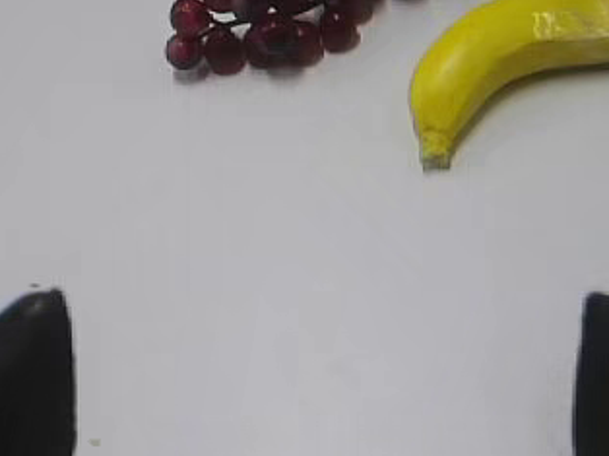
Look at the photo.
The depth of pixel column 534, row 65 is 39.2 cm.
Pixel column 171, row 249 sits 39.1 cm from the camera.
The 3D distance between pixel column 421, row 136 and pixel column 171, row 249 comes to 11.1 cm.
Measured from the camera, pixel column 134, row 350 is 37.1 cm away.
